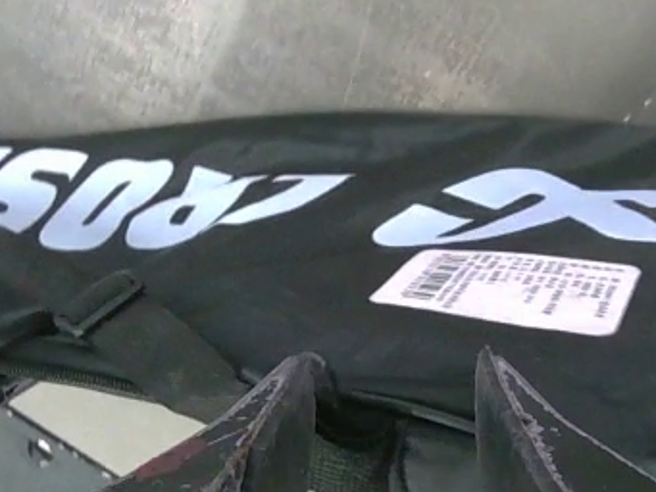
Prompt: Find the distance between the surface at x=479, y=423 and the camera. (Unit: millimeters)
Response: 134 millimeters

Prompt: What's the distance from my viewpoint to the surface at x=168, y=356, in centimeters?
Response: 20.1 centimeters

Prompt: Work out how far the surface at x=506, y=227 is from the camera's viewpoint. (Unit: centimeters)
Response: 21.9 centimeters

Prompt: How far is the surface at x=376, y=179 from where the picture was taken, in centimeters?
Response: 28.0 centimeters

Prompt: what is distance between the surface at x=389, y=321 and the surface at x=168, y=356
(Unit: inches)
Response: 2.4 inches

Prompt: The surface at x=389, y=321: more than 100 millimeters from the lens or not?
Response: yes

